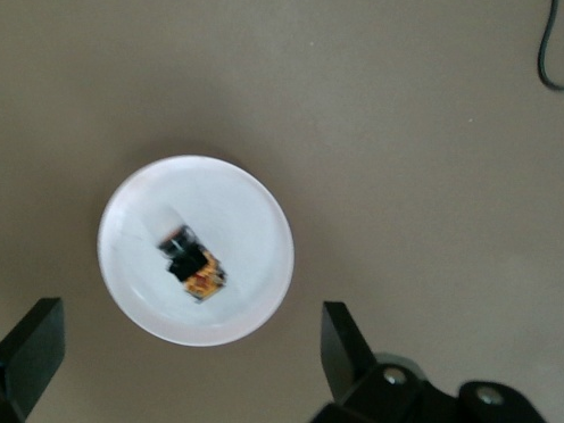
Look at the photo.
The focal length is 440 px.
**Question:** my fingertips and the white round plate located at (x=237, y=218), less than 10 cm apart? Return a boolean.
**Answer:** false

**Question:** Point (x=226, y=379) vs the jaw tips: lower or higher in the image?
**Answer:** lower

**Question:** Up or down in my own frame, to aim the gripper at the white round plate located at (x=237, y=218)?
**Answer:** down

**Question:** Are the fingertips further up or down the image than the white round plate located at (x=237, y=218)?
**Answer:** down

